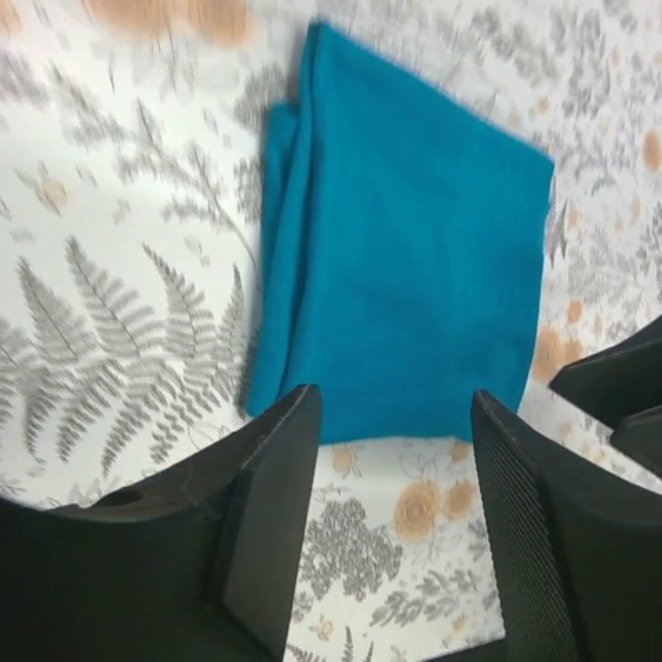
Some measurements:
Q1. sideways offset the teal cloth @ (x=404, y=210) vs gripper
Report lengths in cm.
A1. right 0.5 centimeters

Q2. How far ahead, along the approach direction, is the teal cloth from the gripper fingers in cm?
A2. 17.5 centimeters

